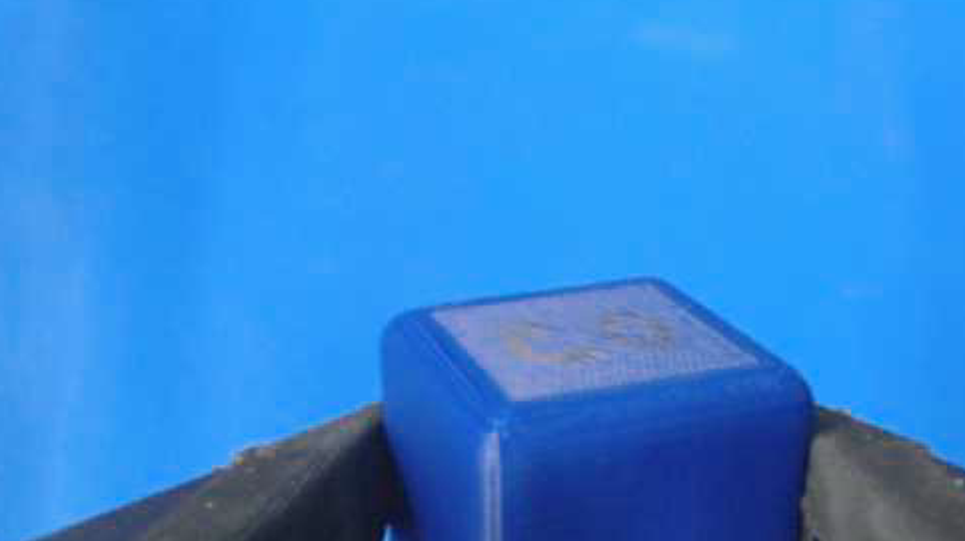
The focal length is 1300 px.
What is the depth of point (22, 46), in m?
0.37
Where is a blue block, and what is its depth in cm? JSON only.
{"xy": [590, 512], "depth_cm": 13.3}
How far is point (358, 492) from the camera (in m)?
0.13
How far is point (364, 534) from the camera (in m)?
0.14
